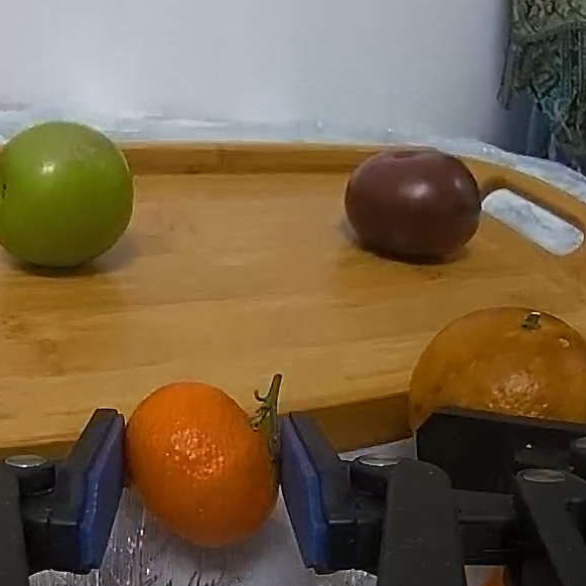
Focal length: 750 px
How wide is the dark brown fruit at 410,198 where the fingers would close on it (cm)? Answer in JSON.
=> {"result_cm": 6.5}
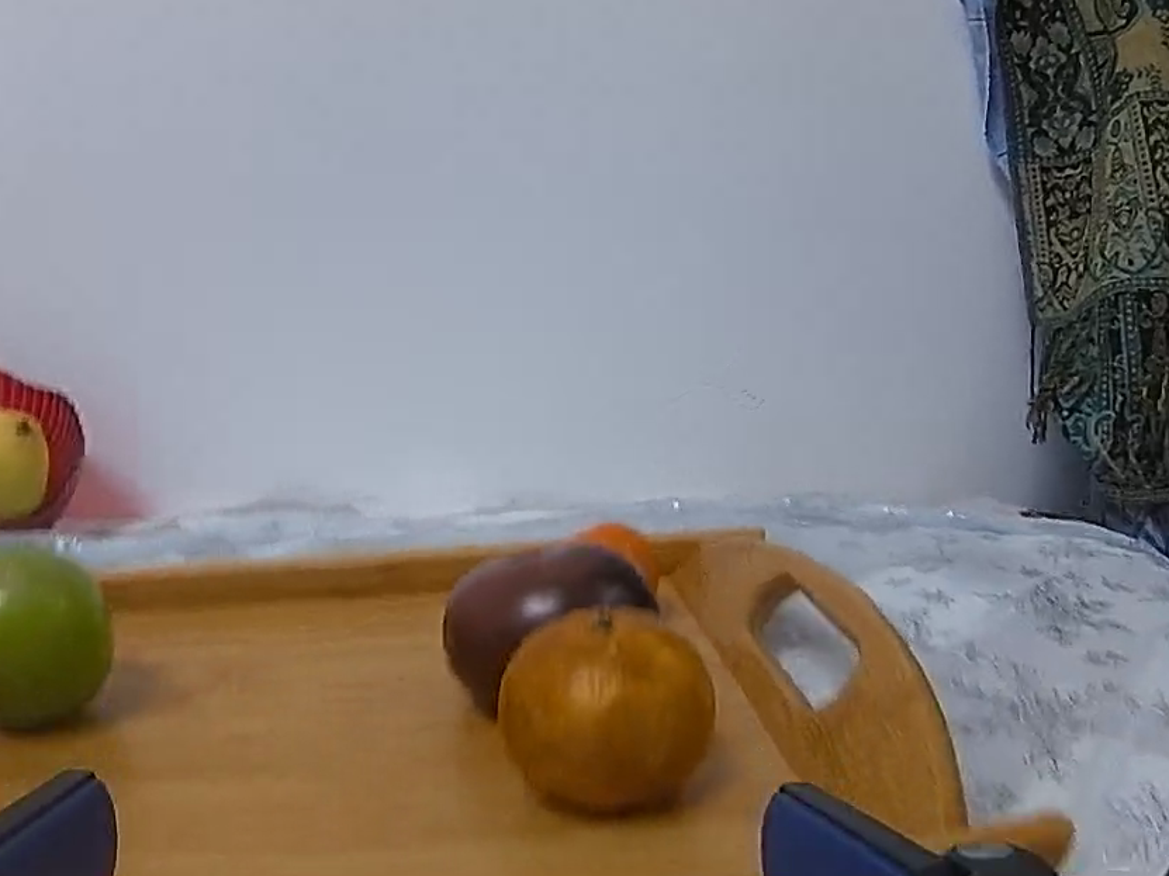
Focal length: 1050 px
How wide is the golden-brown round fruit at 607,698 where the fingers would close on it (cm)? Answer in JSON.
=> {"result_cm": 5.2}
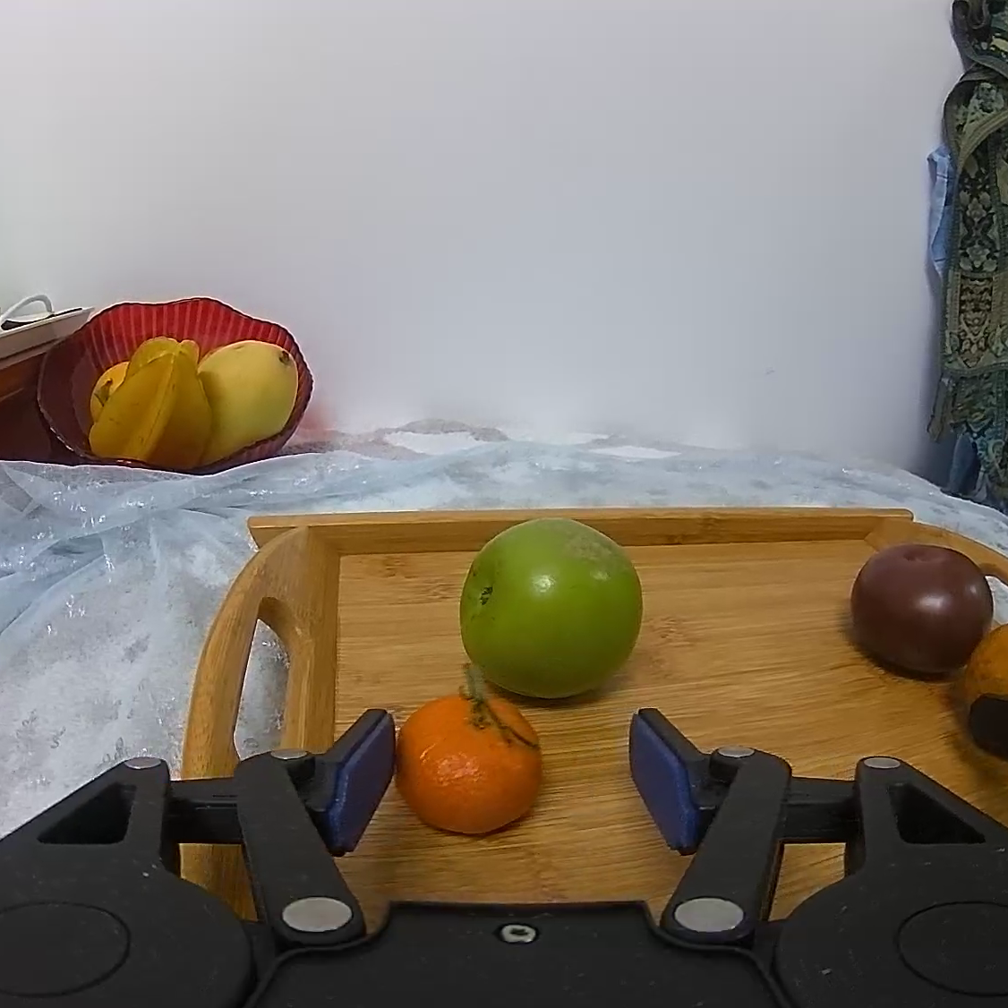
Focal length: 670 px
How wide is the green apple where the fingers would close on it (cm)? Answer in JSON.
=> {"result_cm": 5.7}
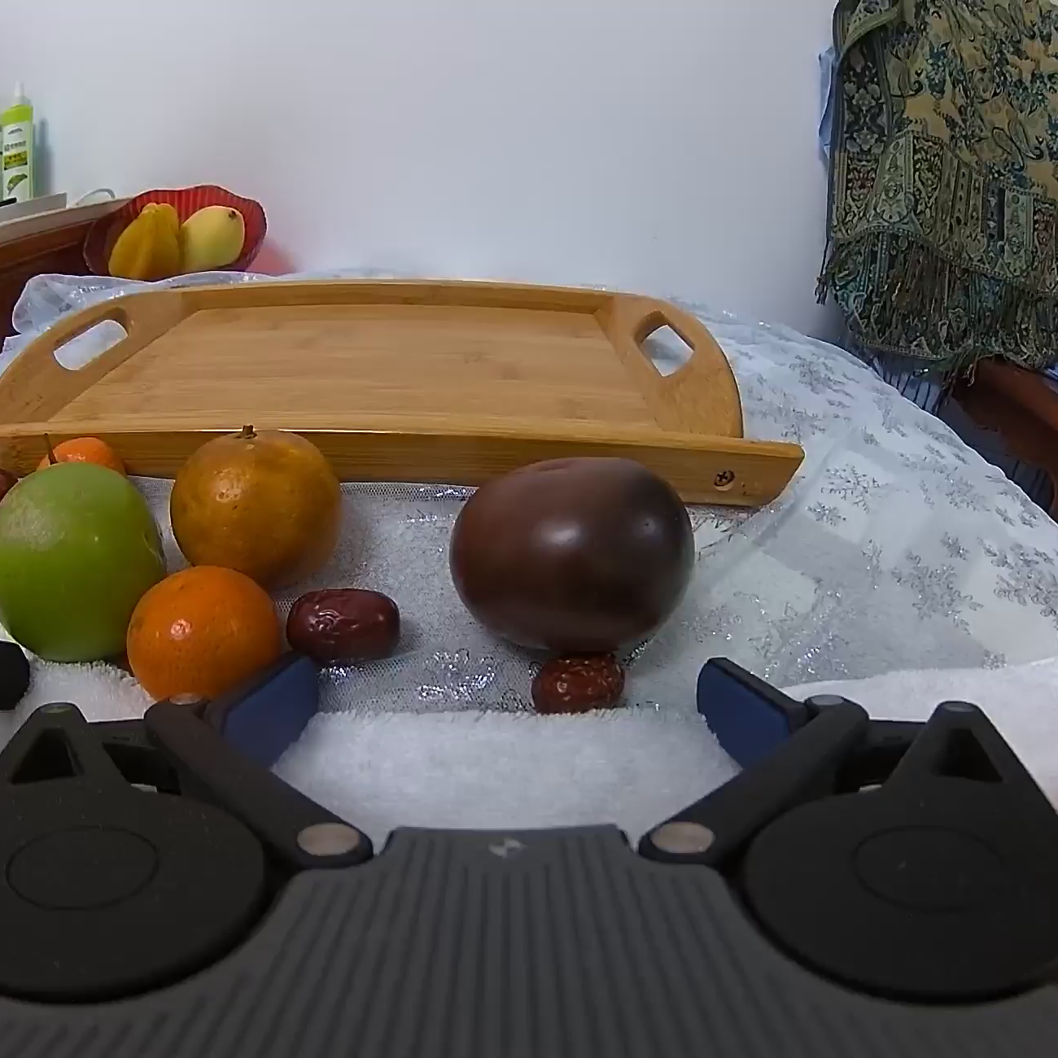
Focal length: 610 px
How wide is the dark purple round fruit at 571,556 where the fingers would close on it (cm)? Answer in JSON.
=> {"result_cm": 6.2}
